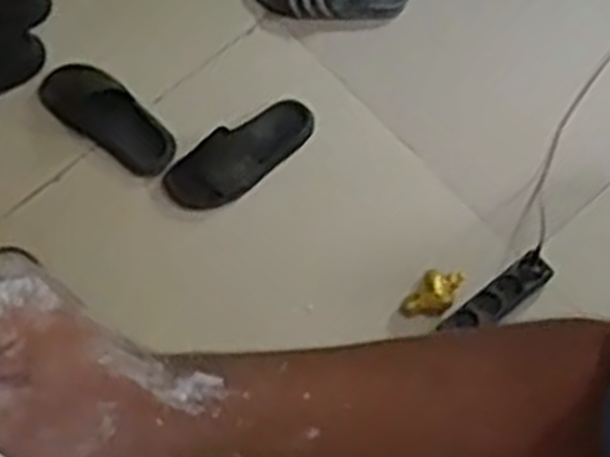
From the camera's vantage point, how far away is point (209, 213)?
1700 mm

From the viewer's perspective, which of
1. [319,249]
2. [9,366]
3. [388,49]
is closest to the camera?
[9,366]

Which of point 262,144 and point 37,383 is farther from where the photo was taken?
point 262,144

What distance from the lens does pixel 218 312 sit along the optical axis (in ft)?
5.584

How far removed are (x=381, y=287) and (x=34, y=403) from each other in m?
1.263

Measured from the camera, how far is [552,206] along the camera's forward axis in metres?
1.985

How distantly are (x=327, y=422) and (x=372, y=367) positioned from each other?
0.033 meters

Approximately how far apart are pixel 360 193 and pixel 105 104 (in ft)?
1.434

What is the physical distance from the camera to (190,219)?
170.1 cm

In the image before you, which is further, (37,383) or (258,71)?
(258,71)

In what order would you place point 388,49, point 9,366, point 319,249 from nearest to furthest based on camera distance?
point 9,366 < point 319,249 < point 388,49

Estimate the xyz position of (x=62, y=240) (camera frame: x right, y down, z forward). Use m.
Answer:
(-0.386, 0.019, 1.713)

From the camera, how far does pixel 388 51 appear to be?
6.211 feet

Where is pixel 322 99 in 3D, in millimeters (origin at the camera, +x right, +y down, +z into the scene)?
(28, -207, 1702)

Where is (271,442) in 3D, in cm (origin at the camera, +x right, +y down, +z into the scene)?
(-1.4, 9.2, 45.1)

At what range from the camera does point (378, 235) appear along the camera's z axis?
5.446ft

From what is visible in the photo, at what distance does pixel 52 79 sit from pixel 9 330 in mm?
1398

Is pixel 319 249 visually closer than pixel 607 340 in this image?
No

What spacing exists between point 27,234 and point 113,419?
134.2 cm

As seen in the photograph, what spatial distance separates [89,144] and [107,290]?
23.9 centimetres

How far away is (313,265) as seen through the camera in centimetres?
167.3

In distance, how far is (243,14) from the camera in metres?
1.850

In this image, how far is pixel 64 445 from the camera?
0.420 m
